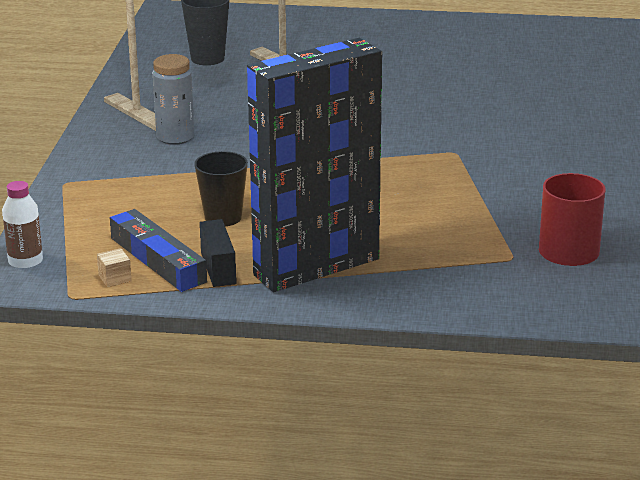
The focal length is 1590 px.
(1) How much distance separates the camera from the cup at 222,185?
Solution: The camera is 7.7 ft from the cup at 222,185.
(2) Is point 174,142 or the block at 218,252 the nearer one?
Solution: That's the block at 218,252.
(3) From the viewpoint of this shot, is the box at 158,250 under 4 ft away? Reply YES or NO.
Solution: NO
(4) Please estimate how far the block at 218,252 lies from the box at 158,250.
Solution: That's roughly 0.3 ft.
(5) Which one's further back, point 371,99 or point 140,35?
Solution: Point 140,35, I'd say.
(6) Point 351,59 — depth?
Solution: About 7.0 ft.
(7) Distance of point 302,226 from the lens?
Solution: Somewhere near 7.2 ft.
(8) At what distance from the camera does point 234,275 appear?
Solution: Around 7.4 ft.
